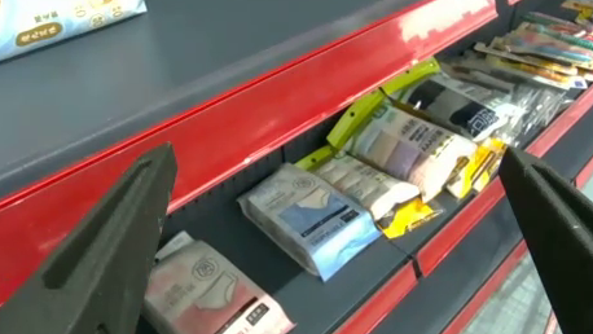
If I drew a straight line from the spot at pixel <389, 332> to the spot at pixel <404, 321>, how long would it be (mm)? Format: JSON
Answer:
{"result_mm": 46}
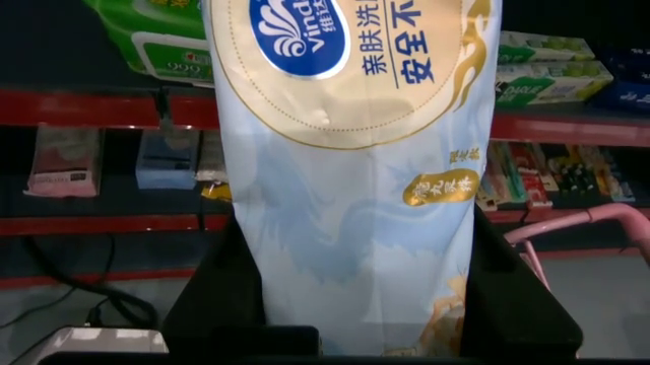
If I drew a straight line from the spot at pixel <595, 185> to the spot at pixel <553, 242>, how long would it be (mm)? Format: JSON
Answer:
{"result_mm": 331}
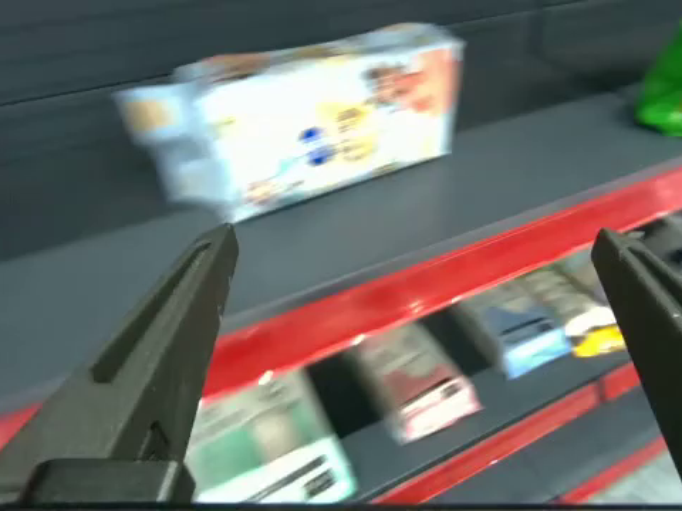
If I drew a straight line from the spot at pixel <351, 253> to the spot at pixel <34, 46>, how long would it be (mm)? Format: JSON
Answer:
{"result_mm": 355}
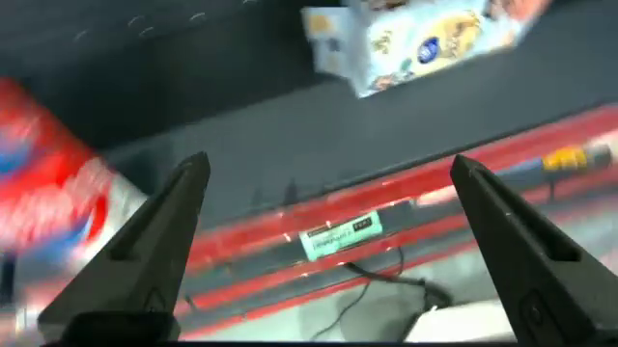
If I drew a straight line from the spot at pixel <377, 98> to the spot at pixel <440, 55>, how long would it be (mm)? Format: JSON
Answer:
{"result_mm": 79}
